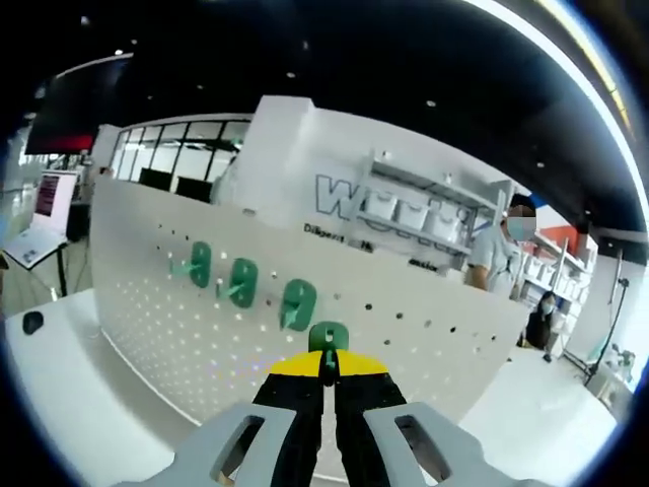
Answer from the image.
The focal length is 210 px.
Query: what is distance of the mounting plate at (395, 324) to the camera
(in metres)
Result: about 0.158 m
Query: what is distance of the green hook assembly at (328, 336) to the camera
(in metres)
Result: about 0.127 m
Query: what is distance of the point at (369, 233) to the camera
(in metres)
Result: about 2.612 m
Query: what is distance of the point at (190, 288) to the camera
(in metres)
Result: about 0.187 m
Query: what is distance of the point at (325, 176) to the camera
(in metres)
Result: about 2.605 m
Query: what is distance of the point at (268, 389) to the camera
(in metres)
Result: about 0.065 m
